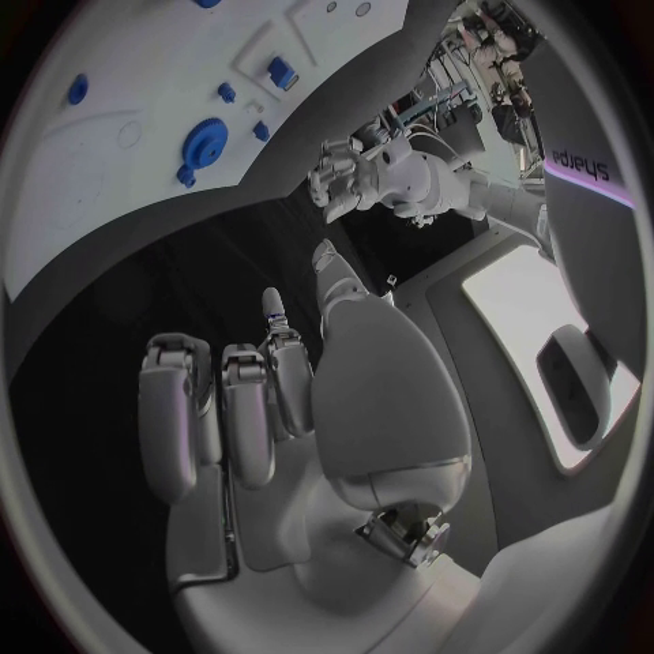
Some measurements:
(1) Checking: how far is point (448,299) from my camera right now?
A: 4.3 m B: 2.1 m
Solution: B
(2) Please report the distance between the lens and point (262,166).
Solution: 0.3 m
(3) farther from camera: point (465,344) than point (274,149)?
A: No B: Yes
Solution: B
(4) is the camera less than 1 m away from point (431,289)
A: Yes B: No
Solution: B
(5) What's the depth to point (383,262)?
A: 3.0 m B: 0.7 m C: 1.5 m
Solution: A
(6) how far point (383,262) from point (262,166)
A: 1.7 m B: 5.5 m C: 0.9 m D: 3.0 m
Solution: D
(7) Estimate the real-world distance between point (465,344) and point (175,224).
A: 1.2 m B: 2.2 m
Solution: B
